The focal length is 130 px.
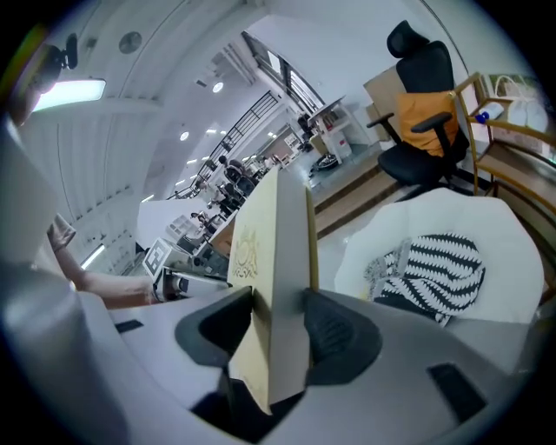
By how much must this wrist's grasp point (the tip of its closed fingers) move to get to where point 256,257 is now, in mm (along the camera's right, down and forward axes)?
(-13, -24, 3)

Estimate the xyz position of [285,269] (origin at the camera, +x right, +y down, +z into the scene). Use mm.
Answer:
(4, 34, 95)

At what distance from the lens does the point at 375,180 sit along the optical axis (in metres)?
1.200

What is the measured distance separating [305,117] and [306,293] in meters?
5.719

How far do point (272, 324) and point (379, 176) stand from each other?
1.675 metres

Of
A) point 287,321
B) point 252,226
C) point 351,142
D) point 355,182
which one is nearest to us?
point 287,321

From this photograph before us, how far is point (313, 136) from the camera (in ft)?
7.749

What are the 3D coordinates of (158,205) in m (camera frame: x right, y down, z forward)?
(-4.736, -0.715, 3.991)

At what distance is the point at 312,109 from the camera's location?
135.18 inches

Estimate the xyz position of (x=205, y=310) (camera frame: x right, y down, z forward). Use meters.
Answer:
(-0.039, 0.045, 0.056)

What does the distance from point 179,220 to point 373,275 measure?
594.5 centimetres

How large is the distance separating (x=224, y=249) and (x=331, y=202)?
1769mm

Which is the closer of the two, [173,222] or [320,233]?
[320,233]

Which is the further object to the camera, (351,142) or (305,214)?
(351,142)

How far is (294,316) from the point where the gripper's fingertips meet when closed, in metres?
0.031

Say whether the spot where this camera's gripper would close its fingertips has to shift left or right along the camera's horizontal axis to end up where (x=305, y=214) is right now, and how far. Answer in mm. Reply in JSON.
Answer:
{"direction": "right", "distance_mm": 28}

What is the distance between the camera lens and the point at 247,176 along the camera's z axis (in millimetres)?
2933

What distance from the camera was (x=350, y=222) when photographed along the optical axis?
1243 millimetres

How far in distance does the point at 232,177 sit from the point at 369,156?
8.989 feet

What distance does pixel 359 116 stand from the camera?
1.241 meters

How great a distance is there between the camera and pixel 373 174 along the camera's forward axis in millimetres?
1259

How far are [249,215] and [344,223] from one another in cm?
132.4

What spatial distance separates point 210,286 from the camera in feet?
0.526

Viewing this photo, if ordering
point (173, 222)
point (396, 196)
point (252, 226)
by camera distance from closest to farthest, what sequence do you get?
point (252, 226) < point (396, 196) < point (173, 222)

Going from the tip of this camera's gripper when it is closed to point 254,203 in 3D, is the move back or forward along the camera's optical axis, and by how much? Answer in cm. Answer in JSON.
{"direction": "forward", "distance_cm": 2.4}

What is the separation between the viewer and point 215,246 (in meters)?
2.024
